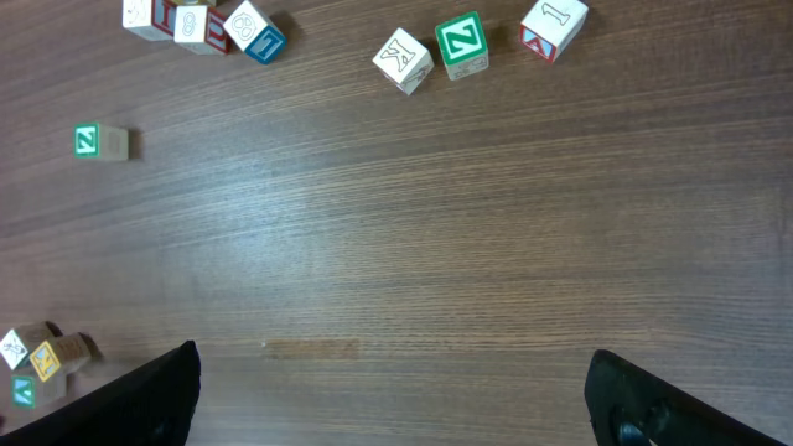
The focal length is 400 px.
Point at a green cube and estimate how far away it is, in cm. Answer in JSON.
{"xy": [461, 32], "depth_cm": 27.0}
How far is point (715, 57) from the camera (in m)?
0.258
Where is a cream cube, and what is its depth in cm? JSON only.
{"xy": [403, 60], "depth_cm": 28.0}
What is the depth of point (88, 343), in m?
0.395
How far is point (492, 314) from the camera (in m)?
0.296
